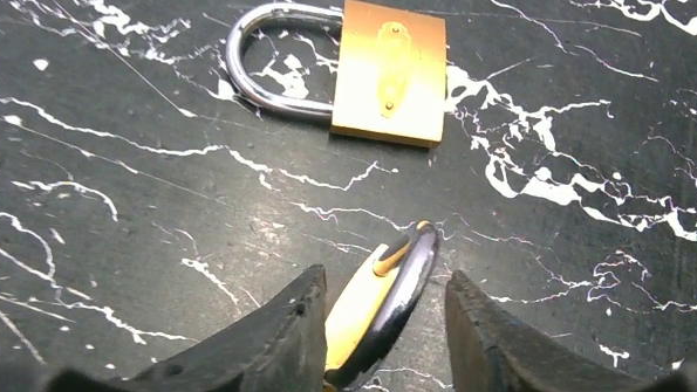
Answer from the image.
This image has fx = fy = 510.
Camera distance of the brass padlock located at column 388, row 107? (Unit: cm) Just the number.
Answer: 22.5
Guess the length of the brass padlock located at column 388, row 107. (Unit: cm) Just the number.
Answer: 9.9
